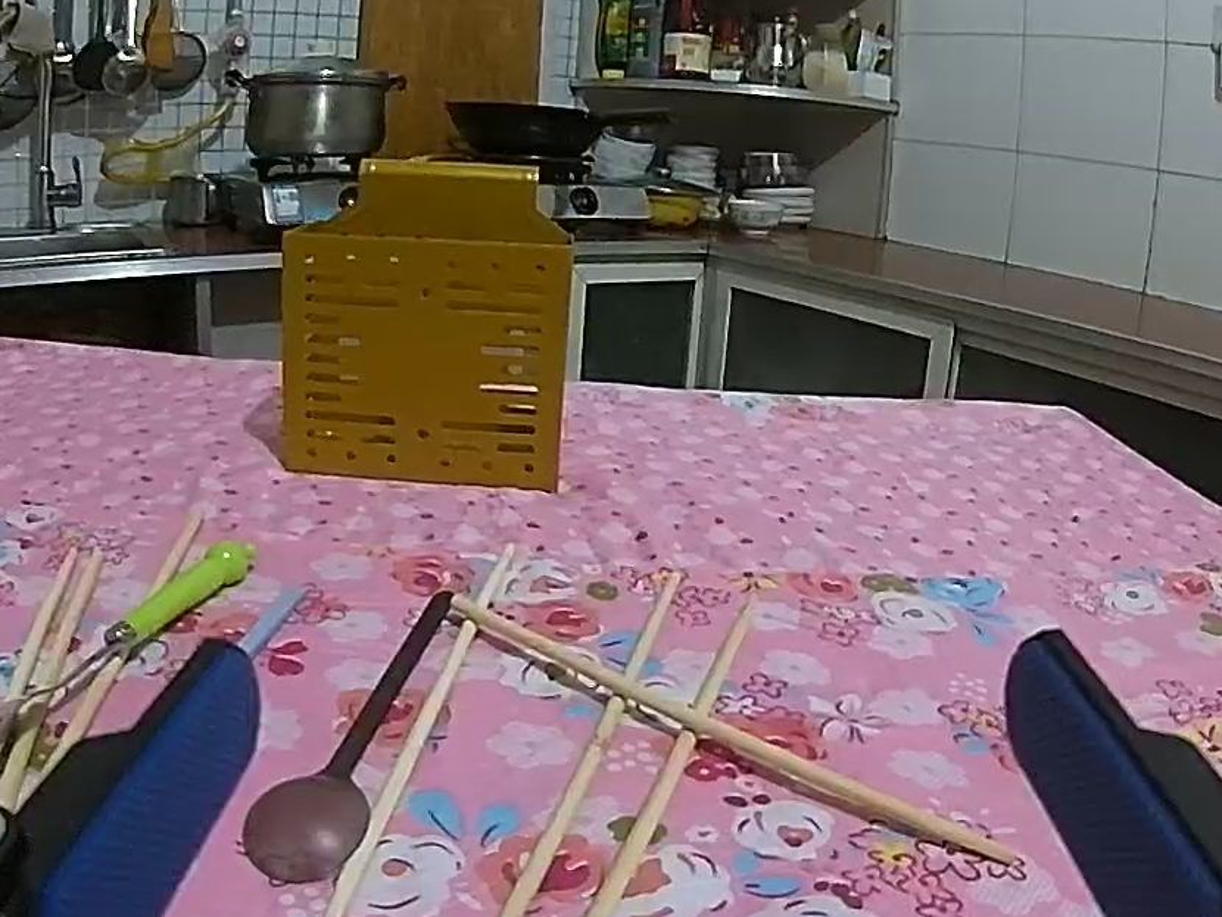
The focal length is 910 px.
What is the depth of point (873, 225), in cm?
206.3
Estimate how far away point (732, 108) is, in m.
2.175
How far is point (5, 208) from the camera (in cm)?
139.3
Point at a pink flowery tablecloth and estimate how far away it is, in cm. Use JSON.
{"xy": [920, 527], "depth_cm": 46.7}
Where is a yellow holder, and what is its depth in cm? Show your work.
Location: (427, 351)
Opposite edges: (281, 310), (571, 330)
Size in the image = sqrt((571 - 281)^2 + (330 - 310)^2) = 291 px
Physical size ≈ 15.4 cm
Distance from the camera = focal length * physical size / size in the image = 910 * 15.4 / 291 = 48.2 cm
